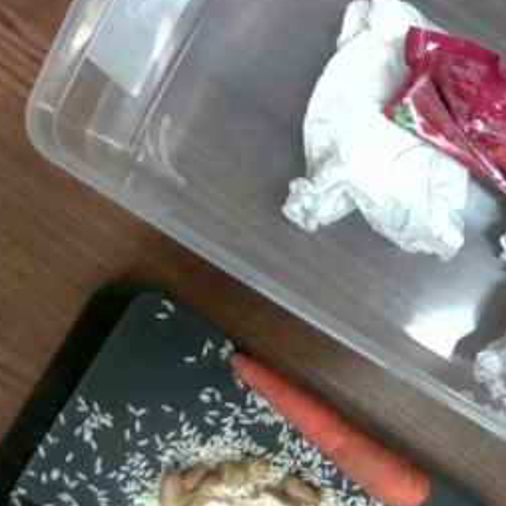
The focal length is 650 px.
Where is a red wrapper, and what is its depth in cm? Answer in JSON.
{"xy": [481, 104], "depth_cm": 30.8}
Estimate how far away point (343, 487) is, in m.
0.369
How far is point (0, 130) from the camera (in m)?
0.373
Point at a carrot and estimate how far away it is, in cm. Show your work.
Location: (383, 473)
Opposite edges: (245, 381), (424, 501)
Span in the image = √((424 − 245)² + (501 − 381)²) = 216 px
True span ≈ 11.5 cm
Distance = focal length × true span / span in the image = 650 × 11.5 / 216 = 34.6 cm
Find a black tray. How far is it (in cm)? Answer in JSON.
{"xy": [136, 325], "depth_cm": 37.3}
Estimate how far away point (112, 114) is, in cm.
32.1
